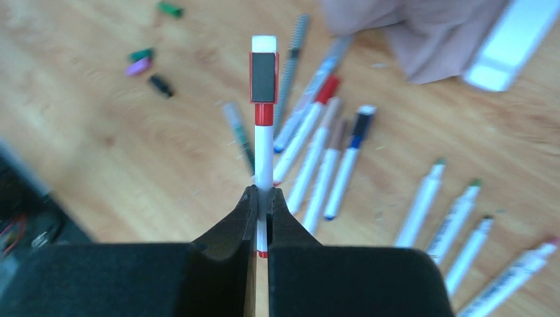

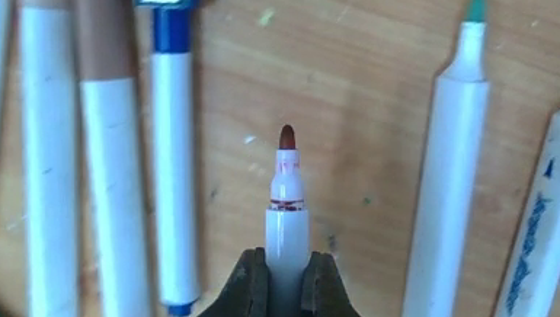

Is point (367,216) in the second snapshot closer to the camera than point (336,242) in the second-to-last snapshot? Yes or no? yes
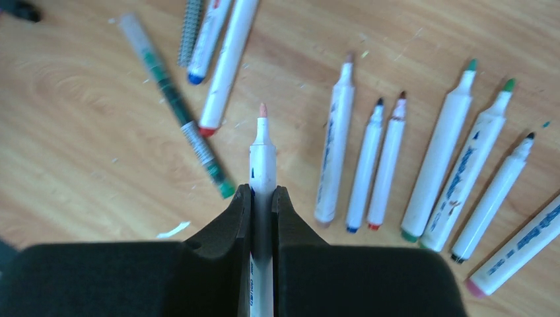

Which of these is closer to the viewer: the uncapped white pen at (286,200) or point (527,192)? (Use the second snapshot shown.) the uncapped white pen at (286,200)
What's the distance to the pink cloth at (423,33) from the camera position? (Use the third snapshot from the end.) around 23 cm
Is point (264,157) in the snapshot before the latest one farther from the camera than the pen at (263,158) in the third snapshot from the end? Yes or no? yes
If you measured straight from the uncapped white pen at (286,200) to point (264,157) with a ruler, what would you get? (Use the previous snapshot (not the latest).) around 4 cm
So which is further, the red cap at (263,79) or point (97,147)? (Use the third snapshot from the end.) point (97,147)
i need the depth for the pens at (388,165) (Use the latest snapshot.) around 17 cm
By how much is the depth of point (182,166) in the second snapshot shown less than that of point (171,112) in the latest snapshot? 4 cm
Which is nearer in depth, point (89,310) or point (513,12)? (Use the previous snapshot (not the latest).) point (513,12)
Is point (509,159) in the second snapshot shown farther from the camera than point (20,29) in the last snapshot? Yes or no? no
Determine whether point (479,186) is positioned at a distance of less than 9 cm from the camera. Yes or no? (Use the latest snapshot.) no
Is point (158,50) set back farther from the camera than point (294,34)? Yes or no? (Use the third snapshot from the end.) yes
